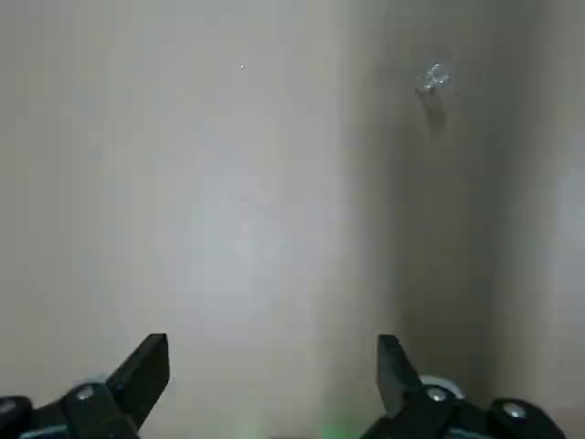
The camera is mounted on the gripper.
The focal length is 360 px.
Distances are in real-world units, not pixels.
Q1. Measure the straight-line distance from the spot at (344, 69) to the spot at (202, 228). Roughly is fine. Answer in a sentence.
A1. As the crow flies, the spot at (344, 69) to the spot at (202, 228) is 13 in.

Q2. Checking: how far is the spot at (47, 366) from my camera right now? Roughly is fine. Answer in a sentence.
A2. The spot at (47, 366) sits 26 in from the camera.

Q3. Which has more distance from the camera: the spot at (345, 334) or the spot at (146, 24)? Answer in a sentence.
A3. Comparing how far the spot at (146, 24) and the spot at (345, 334) are from the camera, the farther is the spot at (345, 334).

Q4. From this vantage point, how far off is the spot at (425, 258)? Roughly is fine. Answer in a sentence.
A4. Measured from the camera, the spot at (425, 258) is 24 in away.

